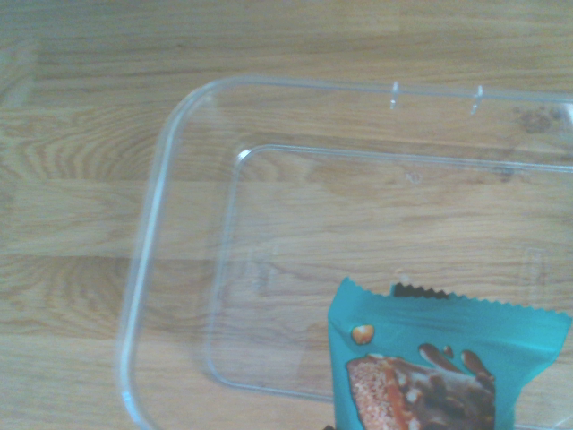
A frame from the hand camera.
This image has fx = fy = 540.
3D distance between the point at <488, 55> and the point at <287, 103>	0.129 m
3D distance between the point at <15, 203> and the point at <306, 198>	0.195 m
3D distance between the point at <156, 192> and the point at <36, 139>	0.094 m
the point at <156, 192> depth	0.354 m
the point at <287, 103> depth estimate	0.355 m
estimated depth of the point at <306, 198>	0.344 m
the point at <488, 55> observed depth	0.344 m
